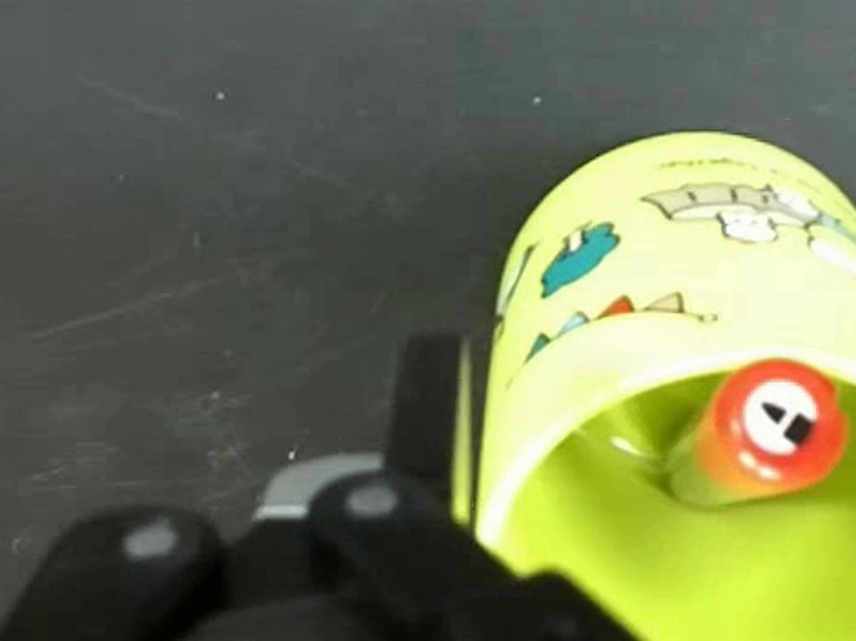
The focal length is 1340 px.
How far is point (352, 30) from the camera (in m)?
0.27
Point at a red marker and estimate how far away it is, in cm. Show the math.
Position in the image: (760, 450)
Endpoints: (742, 368), (765, 495)
Size in pixels = √((765 - 742)² + (495 - 368)²) = 129 px
Actual size ≈ 1.7 cm
Distance from the camera = focal length · actual size / size in pixels = 1340 · 1.7 / 129 = 17.7 cm
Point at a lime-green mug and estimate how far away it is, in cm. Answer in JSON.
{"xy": [696, 268], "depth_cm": 21.5}
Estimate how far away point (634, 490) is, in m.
0.30
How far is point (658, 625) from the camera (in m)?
0.26
